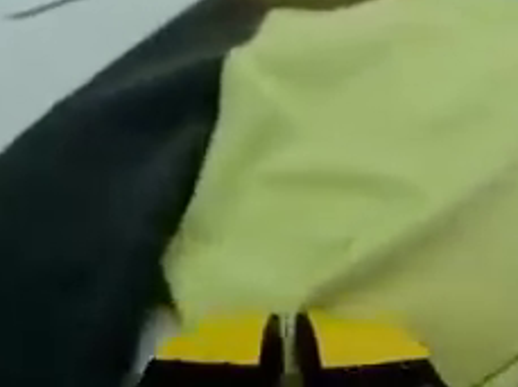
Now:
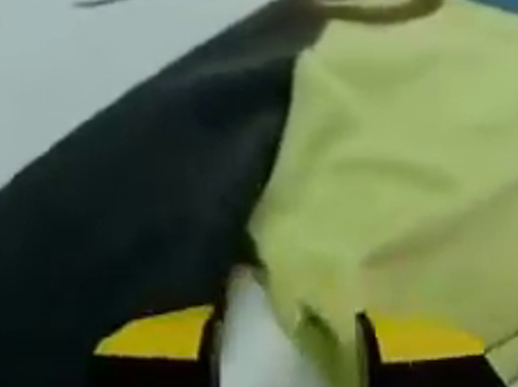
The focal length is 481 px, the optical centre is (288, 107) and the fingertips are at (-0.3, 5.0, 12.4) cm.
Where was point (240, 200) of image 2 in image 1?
[161, 225]
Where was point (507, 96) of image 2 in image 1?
[472, 82]
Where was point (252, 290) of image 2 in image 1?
[173, 330]
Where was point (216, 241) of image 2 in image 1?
[136, 269]
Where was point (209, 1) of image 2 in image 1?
out of view
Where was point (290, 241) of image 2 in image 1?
[213, 274]
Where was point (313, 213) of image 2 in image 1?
[241, 239]
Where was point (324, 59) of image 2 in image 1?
[257, 56]
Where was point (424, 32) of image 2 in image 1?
[376, 16]
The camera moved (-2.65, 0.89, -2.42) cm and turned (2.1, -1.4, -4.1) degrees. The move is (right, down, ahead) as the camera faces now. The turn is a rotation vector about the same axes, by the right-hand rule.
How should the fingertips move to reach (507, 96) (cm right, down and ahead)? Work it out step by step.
In image 1: (472, 82)
Lens distortion: too large to triangulate
Estimated depth: about 26.6 cm
Right of the camera: about 13.1 cm
Down from the camera: about -0.7 cm
From the fingertips = (right, down, depth) - fingertips = (13.1, -0.7, 26.6) - (-0.3, 5.0, 12.4) = (13.4, -5.7, 14.2) cm
Is that point where the fingertips would close? no
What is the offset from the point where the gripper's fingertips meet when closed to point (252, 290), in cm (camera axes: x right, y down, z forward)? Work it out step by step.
In image 1: (173, 330)
Lens distortion: too large to triangulate
Estimated depth: about 17.3 cm
Right of the camera: about -1.4 cm
Down from the camera: about 7.0 cm
From the fingertips = (right, down, depth) - fingertips = (-1.4, 7.0, 17.3) - (-0.3, 5.0, 12.4) = (-1.1, 2.0, 4.9) cm
Is that point where the fingertips would close? no
